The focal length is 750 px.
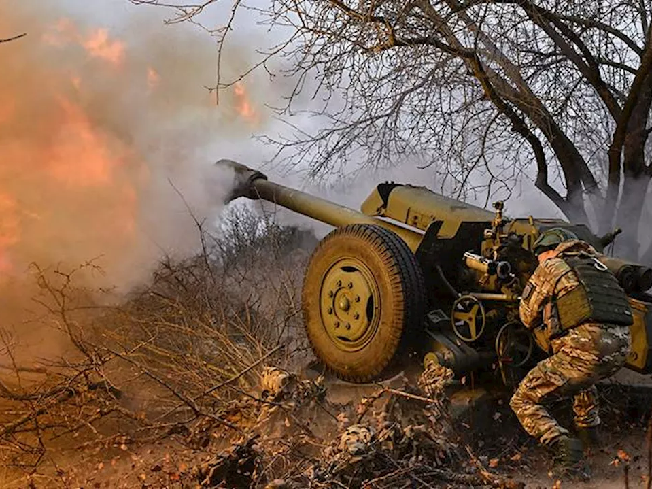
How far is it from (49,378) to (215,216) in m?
2.60

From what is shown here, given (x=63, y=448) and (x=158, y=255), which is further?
(x=158, y=255)

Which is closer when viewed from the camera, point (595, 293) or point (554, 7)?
point (595, 293)

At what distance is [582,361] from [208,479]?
2.60m

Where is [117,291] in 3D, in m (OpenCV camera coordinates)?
(-2.44, 0.55, 8.75)

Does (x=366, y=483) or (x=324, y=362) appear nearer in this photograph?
(x=366, y=483)

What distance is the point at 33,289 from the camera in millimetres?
7755

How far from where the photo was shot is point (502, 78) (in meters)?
9.06

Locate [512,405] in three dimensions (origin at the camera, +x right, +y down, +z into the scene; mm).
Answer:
(1348, 1167, 5438)

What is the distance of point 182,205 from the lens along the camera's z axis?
325 inches

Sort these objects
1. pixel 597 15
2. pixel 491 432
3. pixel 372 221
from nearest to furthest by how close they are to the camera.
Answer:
pixel 491 432
pixel 372 221
pixel 597 15

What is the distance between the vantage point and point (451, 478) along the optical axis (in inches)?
182

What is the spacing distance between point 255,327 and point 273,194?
1545mm

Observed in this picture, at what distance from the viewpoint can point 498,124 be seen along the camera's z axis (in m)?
9.73

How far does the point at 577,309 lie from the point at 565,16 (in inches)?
186

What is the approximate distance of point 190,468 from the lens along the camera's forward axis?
17.4 feet

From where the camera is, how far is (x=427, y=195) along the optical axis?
685 centimetres

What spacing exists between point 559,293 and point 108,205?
187 inches

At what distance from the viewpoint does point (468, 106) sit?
8903mm

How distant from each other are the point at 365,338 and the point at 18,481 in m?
2.87

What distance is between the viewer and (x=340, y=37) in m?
7.27

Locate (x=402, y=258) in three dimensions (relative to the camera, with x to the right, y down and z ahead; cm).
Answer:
(59, 10, 571)

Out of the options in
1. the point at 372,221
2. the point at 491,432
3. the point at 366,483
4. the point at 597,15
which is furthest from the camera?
the point at 597,15
